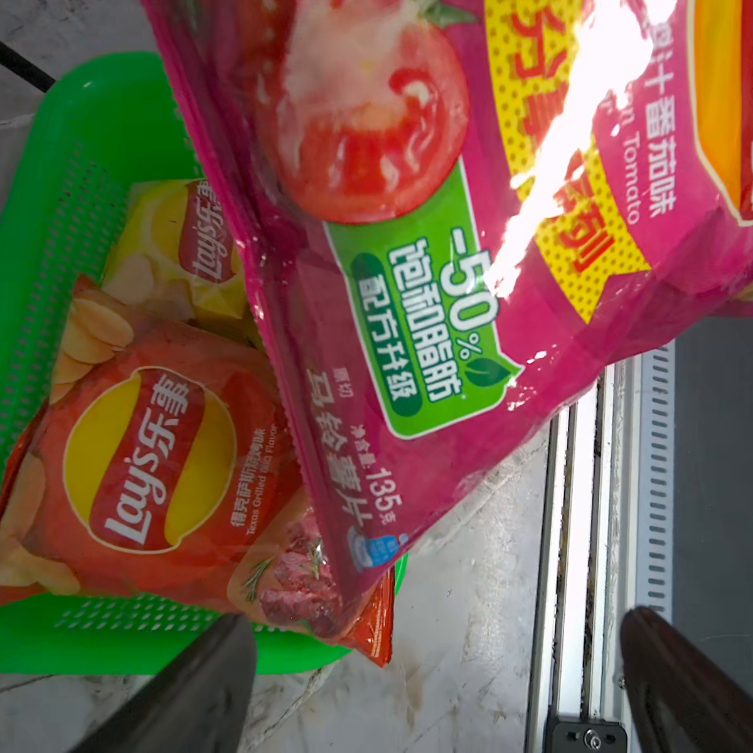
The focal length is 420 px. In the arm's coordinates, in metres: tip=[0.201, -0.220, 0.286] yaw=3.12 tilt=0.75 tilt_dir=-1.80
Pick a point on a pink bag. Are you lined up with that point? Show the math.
Pink bag: at (496, 179)
Where the gripper would land if it went straight down: (377, 539)
Gap right in the picture ≈ 0.009 m
Gap up in the picture ≈ 0.090 m
Picture right, in the arm's axes = (cos(yaw), sin(yaw)) = (cos(3.12), sin(3.12)) = (-1.000, 0.022)
Picture up, in the arm's axes = (-sin(yaw), cos(yaw)) = (-0.022, -1.000)
Move = gap right * picture right + gap up * picture up = 0.009 * (-1.000, 0.022) + 0.090 * (-0.022, -1.000) = (-0.011, -0.090) m
New position = tip + move = (0.201, -0.220) + (-0.011, -0.090) = (0.190, -0.310) m
Length of the move = sqrt((-0.011)^2 + (-0.090)^2) = 0.091 m
Lined up (within 0.02 m)? 0.091 >= 0.02, so no
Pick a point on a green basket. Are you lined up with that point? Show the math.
Green basket: at (106, 137)
Where the gripper would land if it went straight down: (377, 539)
Gap right in the picture ≈ -0.205 m
Gap up in the picture ≈ 0.265 m
Picture right, in the arm's axes = (cos(yaw), sin(yaw)) = (cos(3.12), sin(3.12)) = (-1.000, 0.022)
Picture up, in the arm's axes = (-sin(yaw), cos(yaw)) = (-0.022, -1.000)
Move = gap right * picture right + gap up * picture up = -0.205 * (-1.000, 0.022) + 0.265 * (-0.022, -1.000) = (0.199, -0.270) m
New position = tip + move = (0.201, -0.220) + (0.199, -0.270) = (0.400, -0.490) m
Length of the move = sqrt(0.199^2 + (-0.270)^2) = 0.335 m
Lined up (within 0.02 m)? 0.335 >= 0.02, so no
